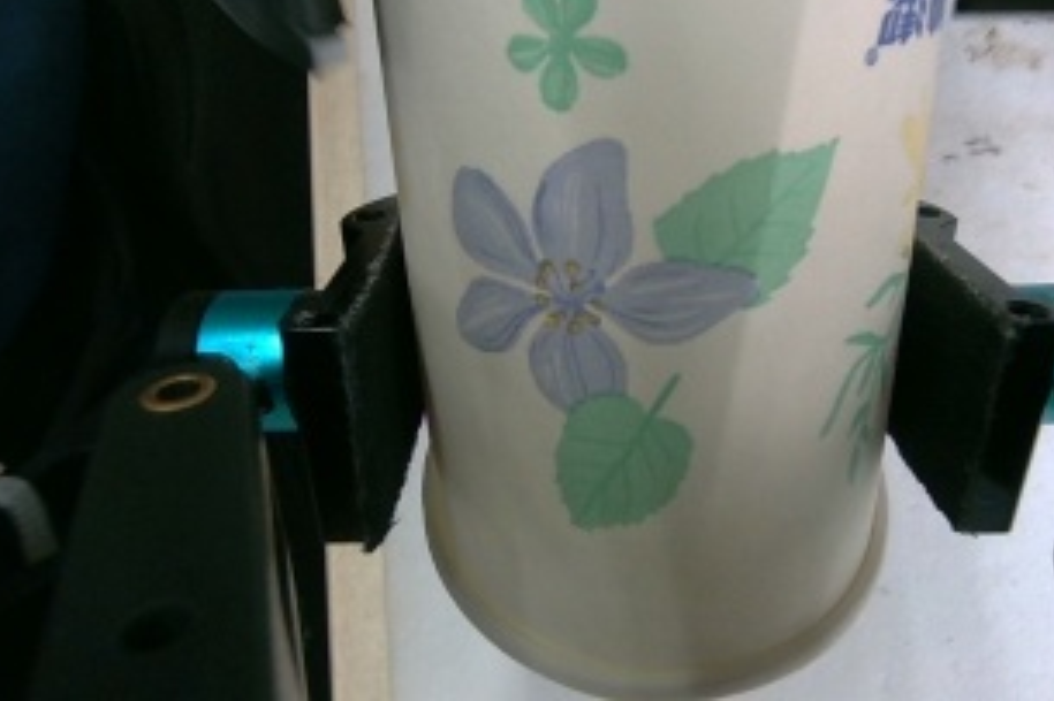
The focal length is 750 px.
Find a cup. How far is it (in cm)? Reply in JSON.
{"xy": [658, 32], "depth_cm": 6.1}
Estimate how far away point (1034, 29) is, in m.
0.209
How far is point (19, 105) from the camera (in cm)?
24.4
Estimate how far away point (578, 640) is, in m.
0.090
